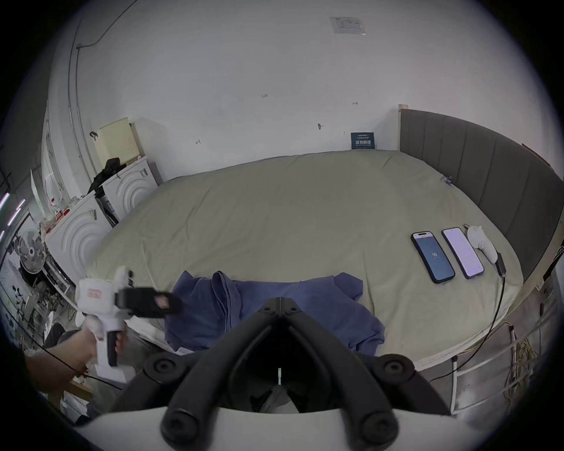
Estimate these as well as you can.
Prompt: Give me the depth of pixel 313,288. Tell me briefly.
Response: The depth of pixel 313,288 is 263 mm.

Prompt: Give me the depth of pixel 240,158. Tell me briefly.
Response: The depth of pixel 240,158 is 1233 mm.

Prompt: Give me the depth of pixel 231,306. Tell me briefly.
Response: The depth of pixel 231,306 is 255 mm.

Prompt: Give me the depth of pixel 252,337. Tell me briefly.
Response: The depth of pixel 252,337 is 65 mm.

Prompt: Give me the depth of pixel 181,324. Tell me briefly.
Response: The depth of pixel 181,324 is 218 mm.

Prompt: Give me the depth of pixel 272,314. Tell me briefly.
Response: The depth of pixel 272,314 is 84 mm.

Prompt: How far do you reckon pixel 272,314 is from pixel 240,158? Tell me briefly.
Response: The straight-line distance between pixel 272,314 and pixel 240,158 is 1331 mm.

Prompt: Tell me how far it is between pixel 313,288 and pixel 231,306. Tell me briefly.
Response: The distance from pixel 313,288 to pixel 231,306 is 144 mm.

